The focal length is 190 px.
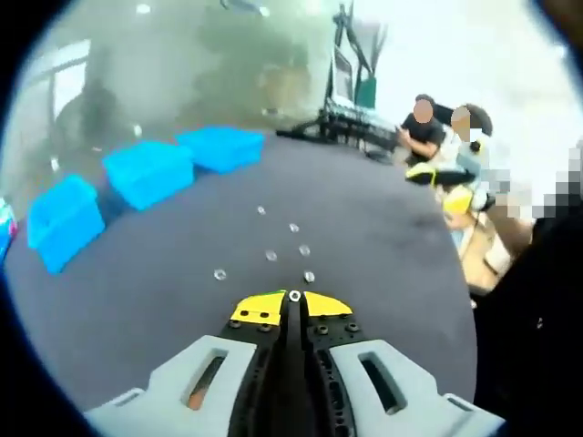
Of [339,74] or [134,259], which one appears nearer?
[134,259]

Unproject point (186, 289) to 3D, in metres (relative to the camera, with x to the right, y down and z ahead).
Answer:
(-0.090, 0.063, 0.128)

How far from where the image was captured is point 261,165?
37.8 cm

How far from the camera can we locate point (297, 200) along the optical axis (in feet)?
0.904

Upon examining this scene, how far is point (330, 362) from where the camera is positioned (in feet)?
0.164

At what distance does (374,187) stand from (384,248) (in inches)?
7.62

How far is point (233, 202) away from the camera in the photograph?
24.7 centimetres

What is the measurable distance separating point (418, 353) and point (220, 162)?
37.1 cm

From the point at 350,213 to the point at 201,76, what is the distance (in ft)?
1.883

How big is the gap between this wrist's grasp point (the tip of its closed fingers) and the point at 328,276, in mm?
52

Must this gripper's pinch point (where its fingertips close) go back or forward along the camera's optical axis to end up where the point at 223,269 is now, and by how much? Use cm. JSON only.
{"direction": "forward", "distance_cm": 2.9}

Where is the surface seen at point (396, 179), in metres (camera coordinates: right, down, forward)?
(0.254, -0.079, 0.446)

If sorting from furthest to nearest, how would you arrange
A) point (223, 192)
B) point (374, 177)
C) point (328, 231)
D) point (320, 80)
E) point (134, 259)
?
point (320, 80)
point (374, 177)
point (223, 192)
point (328, 231)
point (134, 259)

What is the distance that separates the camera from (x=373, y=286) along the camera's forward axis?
0.160 meters

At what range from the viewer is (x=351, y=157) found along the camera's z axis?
0.552m

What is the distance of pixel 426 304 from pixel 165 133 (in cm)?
65.0

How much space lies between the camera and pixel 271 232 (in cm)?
20.8

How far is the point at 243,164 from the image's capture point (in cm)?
36.4

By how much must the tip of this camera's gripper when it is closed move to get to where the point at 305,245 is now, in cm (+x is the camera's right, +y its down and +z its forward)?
(1.1, -1.5, 7.3)

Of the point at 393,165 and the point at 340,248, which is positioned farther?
the point at 393,165

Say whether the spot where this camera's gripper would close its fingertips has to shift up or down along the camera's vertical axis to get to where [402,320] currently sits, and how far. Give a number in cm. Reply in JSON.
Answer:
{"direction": "down", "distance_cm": 4.3}

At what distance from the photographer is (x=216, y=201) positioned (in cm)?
24.2

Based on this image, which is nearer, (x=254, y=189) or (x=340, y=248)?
(x=340, y=248)

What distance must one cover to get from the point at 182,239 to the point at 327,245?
0.154 meters

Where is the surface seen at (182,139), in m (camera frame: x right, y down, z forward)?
(-0.241, -0.149, 0.334)

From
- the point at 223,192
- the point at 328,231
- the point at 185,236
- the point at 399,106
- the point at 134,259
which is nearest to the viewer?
the point at 134,259

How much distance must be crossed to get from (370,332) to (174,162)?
300 millimetres
